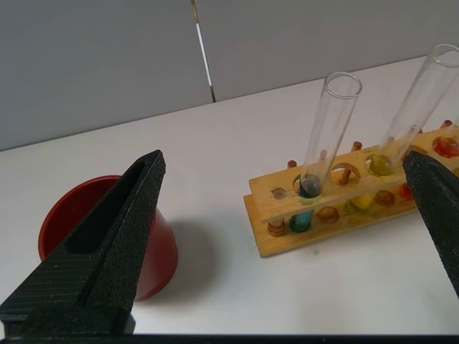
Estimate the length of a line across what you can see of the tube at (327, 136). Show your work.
Real span ≈ 1.8 cm
Endpoints: (312, 130), (340, 141)
Span in the image = √((340 − 312)² + (141 − 130)²) = 30 px
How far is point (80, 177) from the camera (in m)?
0.356
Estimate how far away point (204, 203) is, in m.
0.331
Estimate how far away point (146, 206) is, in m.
0.103
